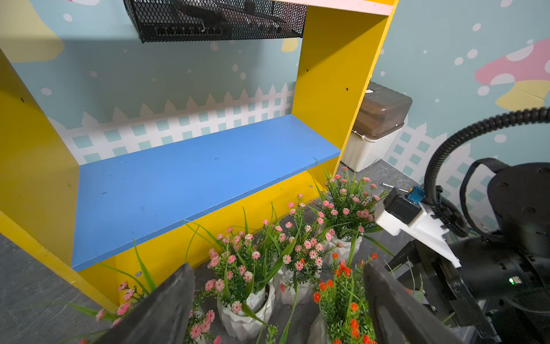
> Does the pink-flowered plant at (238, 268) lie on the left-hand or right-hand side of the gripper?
Left!
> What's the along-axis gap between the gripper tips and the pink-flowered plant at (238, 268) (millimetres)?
91 millimetres in the pointing direction.
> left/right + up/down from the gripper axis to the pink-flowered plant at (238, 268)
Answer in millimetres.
It's 47 millimetres left and 117 millimetres down.
